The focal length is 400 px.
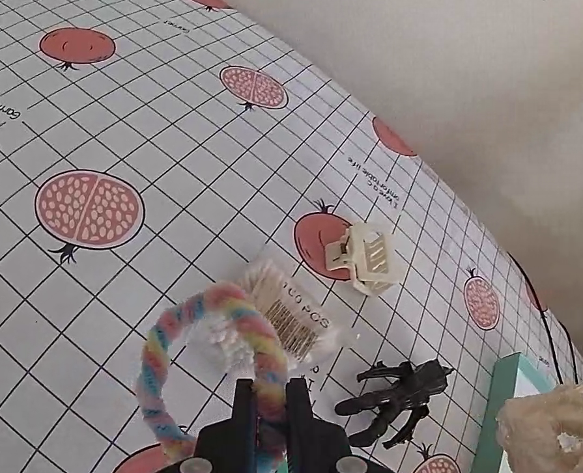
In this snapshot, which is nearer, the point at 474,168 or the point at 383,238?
the point at 383,238

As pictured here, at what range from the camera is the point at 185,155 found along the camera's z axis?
0.289m

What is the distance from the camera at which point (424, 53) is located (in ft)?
1.494

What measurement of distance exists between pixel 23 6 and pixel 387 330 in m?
0.464

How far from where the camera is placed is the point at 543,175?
1.532 ft

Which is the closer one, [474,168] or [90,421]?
[90,421]

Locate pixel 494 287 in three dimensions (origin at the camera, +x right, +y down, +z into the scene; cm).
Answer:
(23.8, 5.3, 42.2)

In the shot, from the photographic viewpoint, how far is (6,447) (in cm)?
13.9

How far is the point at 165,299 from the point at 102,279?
3.9cm

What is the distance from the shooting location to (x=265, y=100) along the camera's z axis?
1.221 feet

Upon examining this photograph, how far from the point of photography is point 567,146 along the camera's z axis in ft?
1.395

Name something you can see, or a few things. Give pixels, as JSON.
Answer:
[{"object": "pastel rainbow twisted hair tie", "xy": [201, 362]}]

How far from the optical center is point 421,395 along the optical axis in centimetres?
25.3

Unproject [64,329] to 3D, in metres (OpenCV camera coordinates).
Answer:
(-0.122, 0.048, 0.187)

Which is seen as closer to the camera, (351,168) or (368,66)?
(351,168)

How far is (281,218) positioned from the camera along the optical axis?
30.3cm

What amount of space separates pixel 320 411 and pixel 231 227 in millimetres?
138

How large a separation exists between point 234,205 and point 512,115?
387mm
